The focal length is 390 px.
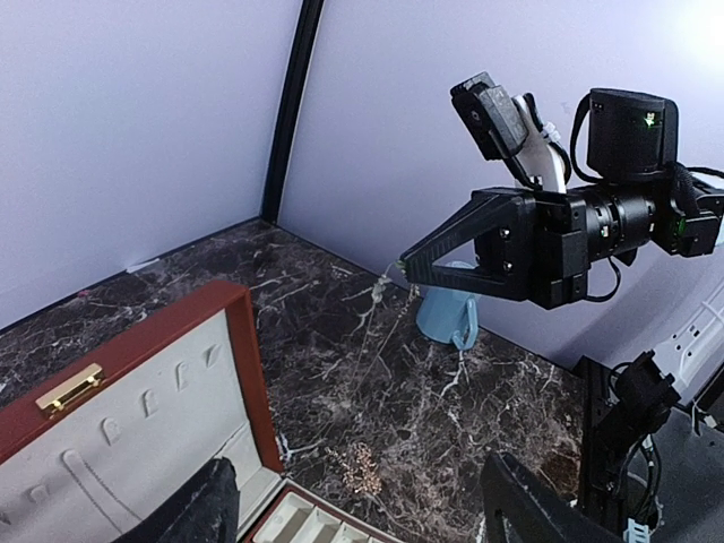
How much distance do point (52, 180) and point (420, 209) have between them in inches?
23.73

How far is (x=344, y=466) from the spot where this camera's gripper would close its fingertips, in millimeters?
309

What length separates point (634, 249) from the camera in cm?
24.5

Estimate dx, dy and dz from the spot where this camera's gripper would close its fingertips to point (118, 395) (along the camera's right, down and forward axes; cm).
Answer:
(-11.6, 0.5, 6.5)

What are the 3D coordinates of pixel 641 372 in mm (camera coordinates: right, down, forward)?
(370, 127, 389)

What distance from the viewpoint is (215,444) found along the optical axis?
234mm

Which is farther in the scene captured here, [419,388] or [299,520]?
[419,388]

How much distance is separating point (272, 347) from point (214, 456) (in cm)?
26.0

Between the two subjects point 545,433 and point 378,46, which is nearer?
point 545,433

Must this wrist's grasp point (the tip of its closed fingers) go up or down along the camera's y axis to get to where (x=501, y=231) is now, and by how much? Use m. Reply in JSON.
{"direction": "up", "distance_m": 0.079}

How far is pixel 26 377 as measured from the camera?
1.068 feet

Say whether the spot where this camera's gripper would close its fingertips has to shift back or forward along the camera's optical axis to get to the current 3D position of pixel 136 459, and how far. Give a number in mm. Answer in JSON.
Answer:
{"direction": "forward", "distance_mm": 79}

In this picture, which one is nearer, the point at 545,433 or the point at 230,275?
the point at 545,433

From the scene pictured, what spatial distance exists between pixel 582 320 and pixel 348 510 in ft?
1.762

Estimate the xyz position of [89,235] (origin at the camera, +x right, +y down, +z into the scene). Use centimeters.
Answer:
(-38.5, -5.5, 47.8)

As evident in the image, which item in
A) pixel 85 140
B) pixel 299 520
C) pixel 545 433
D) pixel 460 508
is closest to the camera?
pixel 299 520

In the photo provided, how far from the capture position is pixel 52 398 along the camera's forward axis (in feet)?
0.371

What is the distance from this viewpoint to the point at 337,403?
0.438 meters

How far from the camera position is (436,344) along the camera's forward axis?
22.67 inches

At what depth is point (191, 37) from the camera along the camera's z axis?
47.7cm

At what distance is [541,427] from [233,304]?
1.497 feet

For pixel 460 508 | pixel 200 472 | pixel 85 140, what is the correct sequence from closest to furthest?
pixel 200 472
pixel 460 508
pixel 85 140

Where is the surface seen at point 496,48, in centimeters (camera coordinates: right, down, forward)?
(23.4, -36.7, 53.0)

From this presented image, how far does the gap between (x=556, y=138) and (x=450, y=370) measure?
39.4 centimetres

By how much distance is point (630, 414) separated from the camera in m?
0.385

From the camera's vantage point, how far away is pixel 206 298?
20.2 cm

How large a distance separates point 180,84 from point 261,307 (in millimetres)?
366
